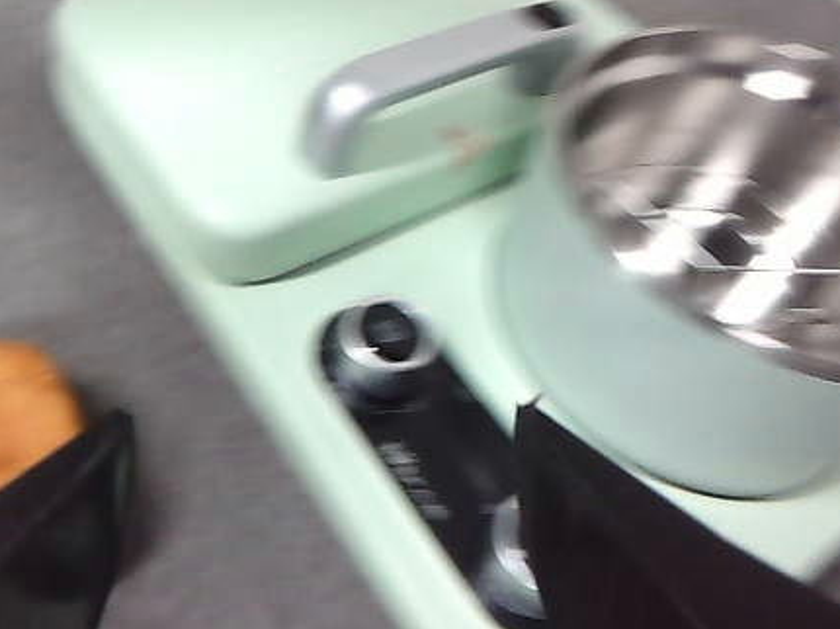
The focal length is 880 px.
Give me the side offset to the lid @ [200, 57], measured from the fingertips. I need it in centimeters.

5.3 cm left

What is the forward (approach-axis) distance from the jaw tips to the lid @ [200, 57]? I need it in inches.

10.9 in

